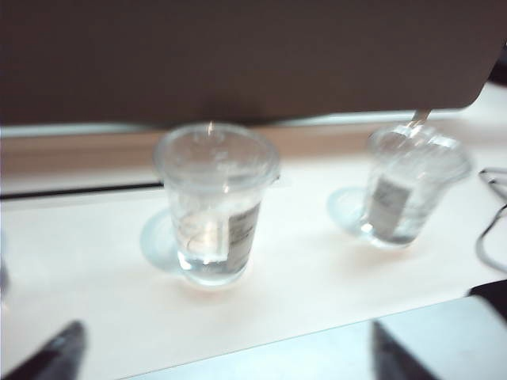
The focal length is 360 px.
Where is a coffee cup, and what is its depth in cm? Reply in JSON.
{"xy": [215, 207], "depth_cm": 25.2}
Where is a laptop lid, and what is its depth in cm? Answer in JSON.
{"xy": [332, 357], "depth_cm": 25.7}
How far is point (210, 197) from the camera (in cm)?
24.6
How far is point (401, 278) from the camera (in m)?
0.354
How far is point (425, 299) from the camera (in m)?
0.336
